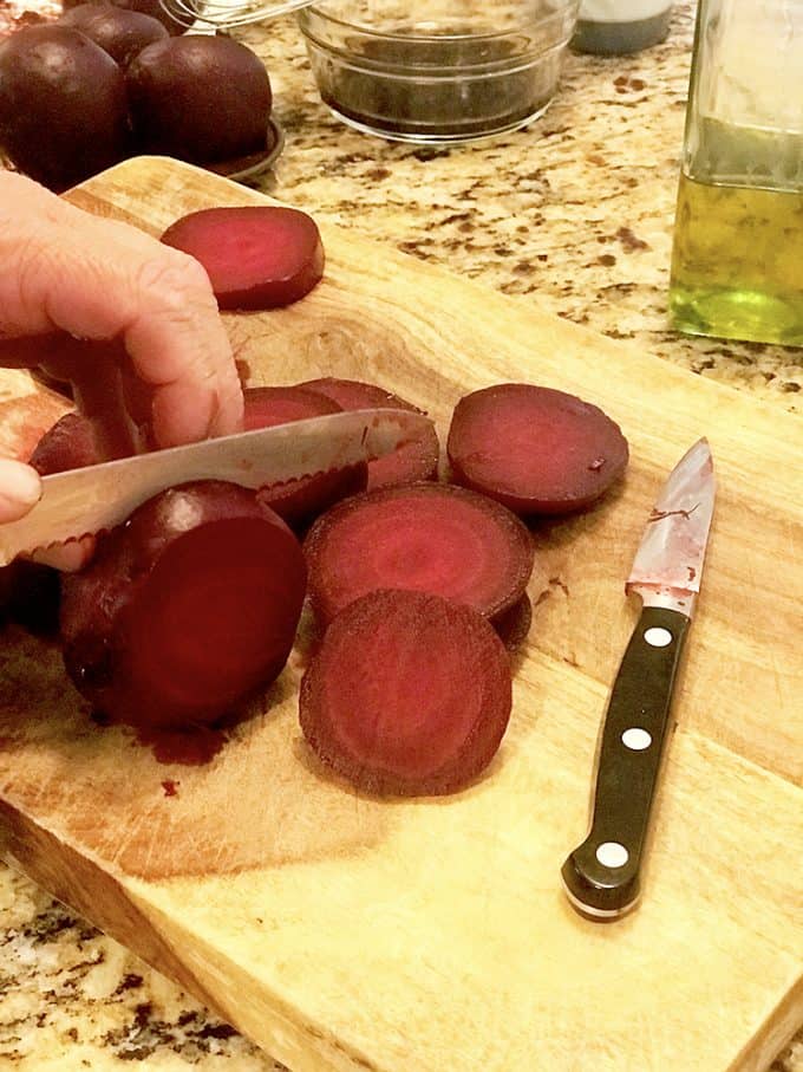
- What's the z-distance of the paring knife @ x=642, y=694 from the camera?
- 68.3 cm
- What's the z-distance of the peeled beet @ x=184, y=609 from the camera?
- 67.0 cm
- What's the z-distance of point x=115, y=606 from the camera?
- 66.1 cm
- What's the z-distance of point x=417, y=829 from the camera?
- 65.9 cm
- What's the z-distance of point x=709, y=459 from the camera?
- 77.8 cm
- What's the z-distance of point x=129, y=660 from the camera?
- 66.6 cm
